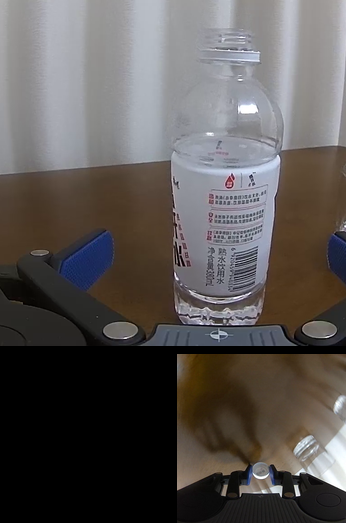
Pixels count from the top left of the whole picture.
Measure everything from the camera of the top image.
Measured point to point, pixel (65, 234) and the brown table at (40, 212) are 6cm apart.
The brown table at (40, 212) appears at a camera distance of 36cm.
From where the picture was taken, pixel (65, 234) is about 31cm away.
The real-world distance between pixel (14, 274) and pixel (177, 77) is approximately 49cm.
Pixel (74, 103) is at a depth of 49cm.
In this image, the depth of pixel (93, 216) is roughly 35cm.
